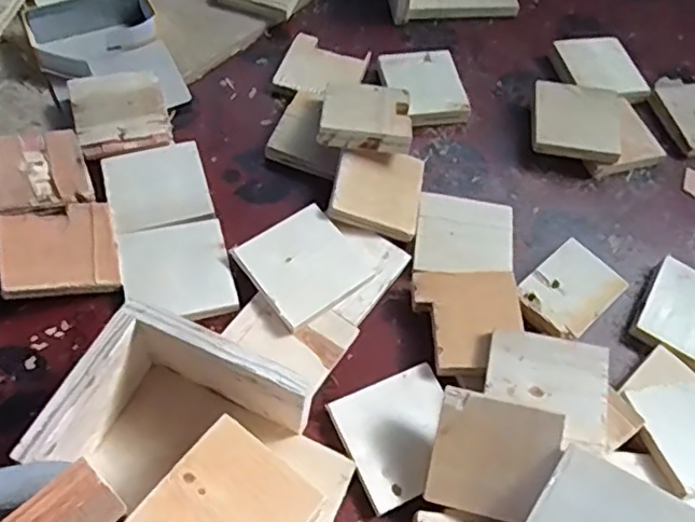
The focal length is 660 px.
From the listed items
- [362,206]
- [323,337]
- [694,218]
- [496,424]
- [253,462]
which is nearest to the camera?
[253,462]

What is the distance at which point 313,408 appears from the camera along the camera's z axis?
1.696ft

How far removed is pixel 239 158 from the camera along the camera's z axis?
646 mm

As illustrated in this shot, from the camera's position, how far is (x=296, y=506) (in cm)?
41.1

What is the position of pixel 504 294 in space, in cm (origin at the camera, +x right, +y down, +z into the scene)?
(13.4, 2.9, 55.9)

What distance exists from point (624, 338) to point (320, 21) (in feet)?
1.57

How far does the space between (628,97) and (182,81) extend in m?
0.49

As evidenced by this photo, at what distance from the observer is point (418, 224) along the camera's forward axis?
610 millimetres

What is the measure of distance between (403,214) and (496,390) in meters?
0.19

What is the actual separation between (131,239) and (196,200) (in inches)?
2.64

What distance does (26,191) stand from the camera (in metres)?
0.55

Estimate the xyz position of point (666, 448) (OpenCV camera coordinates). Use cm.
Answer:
(23.9, 14.0, 49.3)

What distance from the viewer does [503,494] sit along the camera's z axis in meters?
0.46

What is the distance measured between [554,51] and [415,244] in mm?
324

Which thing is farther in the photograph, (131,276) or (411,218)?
(411,218)

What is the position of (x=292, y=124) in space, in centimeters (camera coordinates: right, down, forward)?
(-5.5, -13.6, 65.5)

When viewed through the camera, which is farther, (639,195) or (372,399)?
(639,195)

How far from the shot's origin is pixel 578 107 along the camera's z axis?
2.212 feet

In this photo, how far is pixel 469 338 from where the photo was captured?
0.54m

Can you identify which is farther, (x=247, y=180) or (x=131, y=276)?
(x=247, y=180)

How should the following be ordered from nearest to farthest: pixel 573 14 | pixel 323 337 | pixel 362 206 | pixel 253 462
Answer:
pixel 253 462 < pixel 323 337 < pixel 362 206 < pixel 573 14

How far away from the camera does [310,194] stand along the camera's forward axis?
0.61 metres

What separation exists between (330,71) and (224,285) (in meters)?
0.27
